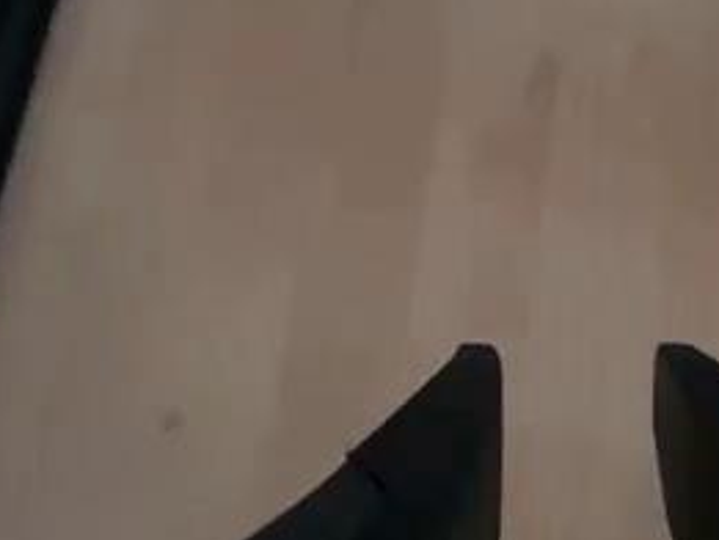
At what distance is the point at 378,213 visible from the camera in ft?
1.106

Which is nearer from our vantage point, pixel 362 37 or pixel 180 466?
pixel 180 466

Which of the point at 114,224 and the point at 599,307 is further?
the point at 114,224

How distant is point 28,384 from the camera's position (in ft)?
1.164

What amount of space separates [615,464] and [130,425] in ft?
0.570

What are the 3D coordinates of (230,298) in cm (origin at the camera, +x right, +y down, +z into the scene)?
(-4.6, 1.0, 34.4)

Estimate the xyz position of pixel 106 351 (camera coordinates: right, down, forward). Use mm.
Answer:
(-92, 30, 350)

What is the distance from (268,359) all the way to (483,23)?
0.153 metres

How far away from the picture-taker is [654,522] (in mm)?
289

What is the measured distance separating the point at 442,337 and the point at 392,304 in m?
0.022

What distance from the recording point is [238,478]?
1.073 ft

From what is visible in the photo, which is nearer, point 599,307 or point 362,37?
point 599,307

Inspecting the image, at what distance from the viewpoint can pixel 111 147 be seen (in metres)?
0.371

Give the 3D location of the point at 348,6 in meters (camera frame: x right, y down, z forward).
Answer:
(-0.003, -0.107, 0.361)

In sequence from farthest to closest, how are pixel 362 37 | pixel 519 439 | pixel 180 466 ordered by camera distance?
pixel 362 37 → pixel 180 466 → pixel 519 439

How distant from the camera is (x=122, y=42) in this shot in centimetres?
38.2

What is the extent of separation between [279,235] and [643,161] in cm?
13.9

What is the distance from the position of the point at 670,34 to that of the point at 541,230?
9.3cm

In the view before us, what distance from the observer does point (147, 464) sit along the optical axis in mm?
336

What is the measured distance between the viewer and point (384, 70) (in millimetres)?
351

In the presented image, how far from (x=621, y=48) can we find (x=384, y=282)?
5.02 inches

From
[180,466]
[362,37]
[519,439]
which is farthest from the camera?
[362,37]

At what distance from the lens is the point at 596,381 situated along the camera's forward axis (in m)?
0.304
